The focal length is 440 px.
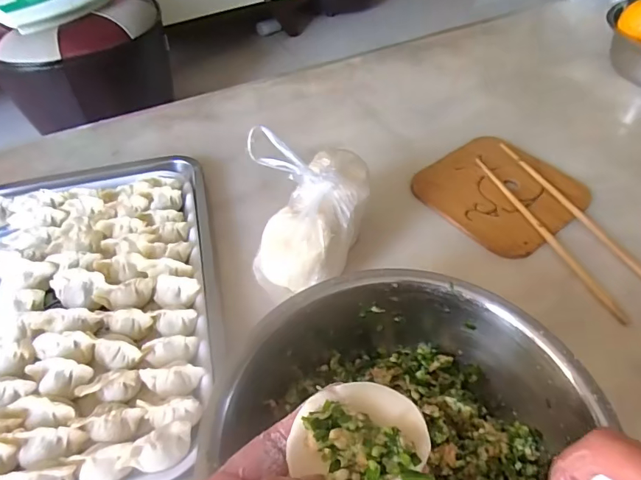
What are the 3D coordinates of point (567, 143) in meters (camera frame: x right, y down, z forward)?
(0.320, -0.125, 0.576)

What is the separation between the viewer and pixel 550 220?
1.580ft

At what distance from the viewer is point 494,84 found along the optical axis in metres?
0.692

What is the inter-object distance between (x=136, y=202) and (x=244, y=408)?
0.288m

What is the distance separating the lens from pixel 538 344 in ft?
0.925

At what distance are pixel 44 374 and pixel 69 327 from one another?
43 millimetres

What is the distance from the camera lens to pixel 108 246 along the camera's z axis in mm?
444

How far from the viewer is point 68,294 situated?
403 millimetres

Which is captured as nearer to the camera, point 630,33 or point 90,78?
point 630,33

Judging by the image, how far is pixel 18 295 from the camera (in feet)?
1.302

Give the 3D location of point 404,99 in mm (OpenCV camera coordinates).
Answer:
(124, -208, 658)

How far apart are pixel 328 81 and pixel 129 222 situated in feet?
1.283

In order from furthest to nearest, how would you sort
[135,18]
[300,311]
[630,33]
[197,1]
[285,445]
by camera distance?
[197,1], [135,18], [630,33], [300,311], [285,445]

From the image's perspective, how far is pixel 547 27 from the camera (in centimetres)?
77.8

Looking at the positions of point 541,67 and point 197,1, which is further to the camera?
point 197,1

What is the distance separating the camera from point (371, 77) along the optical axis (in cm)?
71.1

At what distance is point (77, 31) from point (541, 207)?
0.991m

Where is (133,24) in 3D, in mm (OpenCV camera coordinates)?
(-432, -499, 1029)

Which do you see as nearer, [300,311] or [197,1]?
[300,311]

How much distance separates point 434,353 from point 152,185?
0.346 meters

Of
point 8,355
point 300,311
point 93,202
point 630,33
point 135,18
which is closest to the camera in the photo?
point 300,311

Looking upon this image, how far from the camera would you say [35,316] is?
1.256 feet

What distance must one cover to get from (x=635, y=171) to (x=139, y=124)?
63.1 cm
